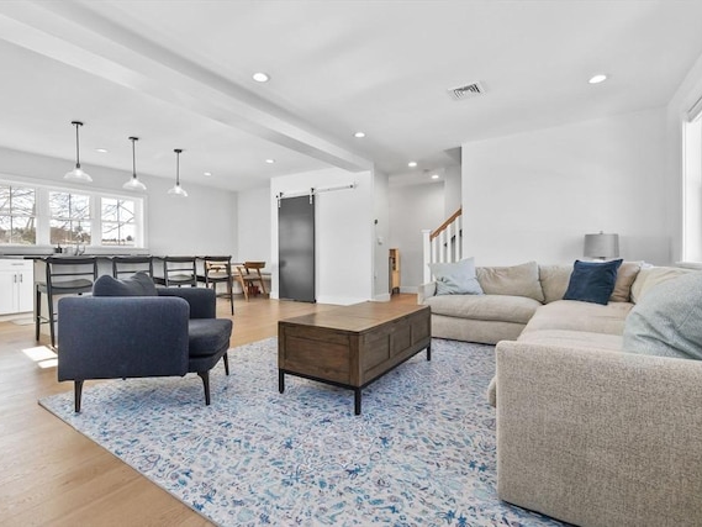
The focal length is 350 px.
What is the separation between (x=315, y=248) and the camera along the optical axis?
22.2 ft

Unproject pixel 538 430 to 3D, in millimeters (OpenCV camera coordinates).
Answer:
(613, 546, 1172)

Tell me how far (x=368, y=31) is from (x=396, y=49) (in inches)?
13.1

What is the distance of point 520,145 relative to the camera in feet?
15.9

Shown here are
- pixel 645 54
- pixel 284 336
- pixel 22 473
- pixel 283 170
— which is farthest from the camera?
pixel 283 170

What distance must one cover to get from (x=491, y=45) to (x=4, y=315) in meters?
6.68

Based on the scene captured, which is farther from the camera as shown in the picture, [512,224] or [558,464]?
[512,224]

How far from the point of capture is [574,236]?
14.9 ft

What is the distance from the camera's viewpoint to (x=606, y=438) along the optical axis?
3.53 feet

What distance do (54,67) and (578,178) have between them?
560 centimetres

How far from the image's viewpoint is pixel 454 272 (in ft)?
13.1

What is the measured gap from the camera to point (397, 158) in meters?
5.95

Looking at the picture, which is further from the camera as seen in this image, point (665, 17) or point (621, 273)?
point (621, 273)

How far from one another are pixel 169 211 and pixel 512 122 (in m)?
6.48

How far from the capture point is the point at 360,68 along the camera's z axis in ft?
9.95

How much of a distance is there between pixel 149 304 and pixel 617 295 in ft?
12.6

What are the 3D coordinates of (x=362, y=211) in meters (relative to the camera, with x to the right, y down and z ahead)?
(0.19, -0.92, 6.23)

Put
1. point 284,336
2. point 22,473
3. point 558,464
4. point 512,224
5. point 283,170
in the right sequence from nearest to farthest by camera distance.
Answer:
point 558,464
point 22,473
point 284,336
point 512,224
point 283,170

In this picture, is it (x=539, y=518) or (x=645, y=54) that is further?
(x=645, y=54)

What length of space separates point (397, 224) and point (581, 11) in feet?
20.9

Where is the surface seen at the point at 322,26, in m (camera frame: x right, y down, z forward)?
(-0.20, -1.66, 2.46)

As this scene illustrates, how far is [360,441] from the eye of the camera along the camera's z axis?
1723 mm

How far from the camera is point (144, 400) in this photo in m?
2.16
